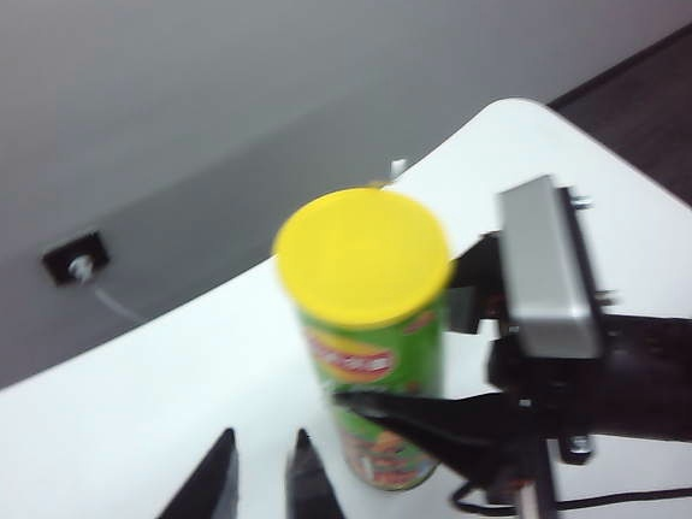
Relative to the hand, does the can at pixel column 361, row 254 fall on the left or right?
right
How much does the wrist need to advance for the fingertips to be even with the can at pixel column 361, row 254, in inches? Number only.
5
